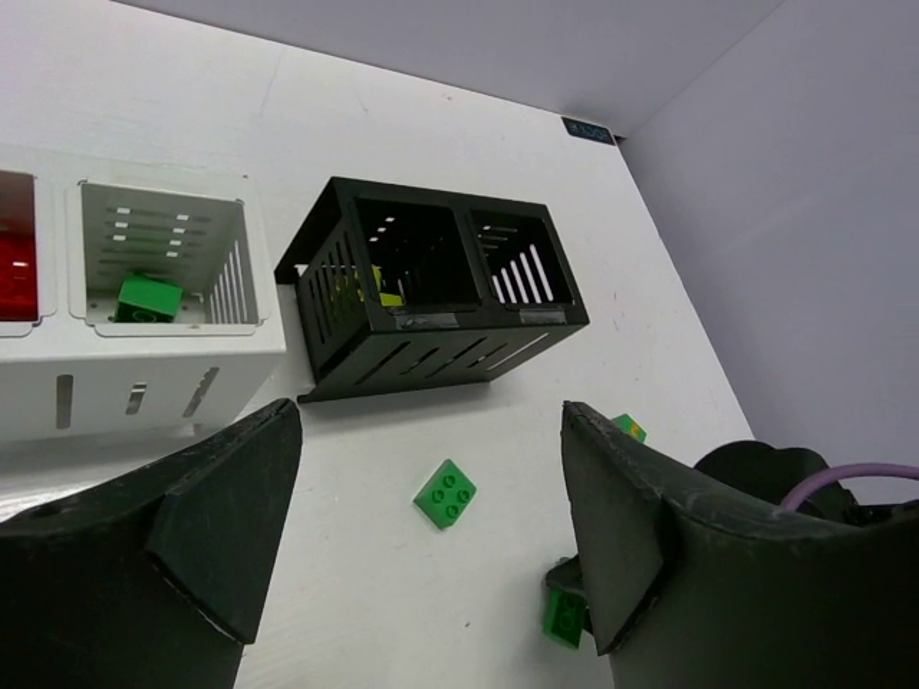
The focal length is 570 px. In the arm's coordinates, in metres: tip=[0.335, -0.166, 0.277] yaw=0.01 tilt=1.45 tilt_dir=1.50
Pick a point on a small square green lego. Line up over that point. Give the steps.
Small square green lego: pixel (448, 494)
Going straight down, the gripper lands at: (204, 564)
Error right in the picture: about 0.162 m
Error up in the picture: about 0.065 m
Picture right, in the arm's axes = (cos(yaw), sin(yaw)) = (cos(0.01), sin(0.01)) = (1.000, 0.010)
Picture up, in the arm's axes = (-sin(yaw), cos(yaw)) = (-0.010, 1.000)
Move = error right * picture right + error up * picture up = 0.162 * (1.000, 0.010) + 0.065 * (-0.010, 1.000) = (0.161, 0.067) m
Goal = tip + move = (0.335, -0.166) + (0.161, 0.067) = (0.496, -0.099) m
Distance to move = sqrt(0.161^2 + 0.067^2) = 0.174 m
Already lined up (within 0.02 m)? 0.174 >= 0.02, so no
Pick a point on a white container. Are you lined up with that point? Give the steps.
White container: pixel (81, 372)
Going straight down, the gripper lands at: (204, 564)
Error right in the picture: about -0.088 m
Error up in the picture: about 0.054 m
Picture right, in the arm's axes = (cos(yaw), sin(yaw)) = (cos(0.01), sin(0.01)) = (1.000, 0.010)
Picture up, in the arm's axes = (-sin(yaw), cos(yaw)) = (-0.010, 1.000)
Move = error right * picture right + error up * picture up = -0.088 * (1.000, 0.010) + 0.054 * (-0.010, 1.000) = (-0.089, 0.053) m
Goal = tip + move = (0.335, -0.166) + (-0.089, 0.053) = (0.246, -0.113) m
Distance to move = sqrt((-0.089)^2 + 0.053^2) = 0.104 m
Lined up (within 0.02 m)? 0.104 >= 0.02, so no
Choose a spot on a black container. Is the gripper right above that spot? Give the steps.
Black container: pixel (428, 287)
Going straight down, the gripper lands at: (204, 564)
Error right in the picture: about 0.102 m
Error up in the picture: about 0.197 m
Picture right, in the arm's axes = (cos(yaw), sin(yaw)) = (cos(0.01), sin(0.01)) = (1.000, 0.010)
Picture up, in the arm's axes = (-sin(yaw), cos(yaw)) = (-0.010, 1.000)
Move = error right * picture right + error up * picture up = 0.102 * (1.000, 0.010) + 0.197 * (-0.010, 1.000) = (0.100, 0.198) m
Goal = tip + move = (0.335, -0.166) + (0.100, 0.198) = (0.435, 0.032) m
Distance to move = sqrt(0.100^2 + 0.198^2) = 0.222 m
Lined up (within 0.02 m)? 0.222 >= 0.02, so no
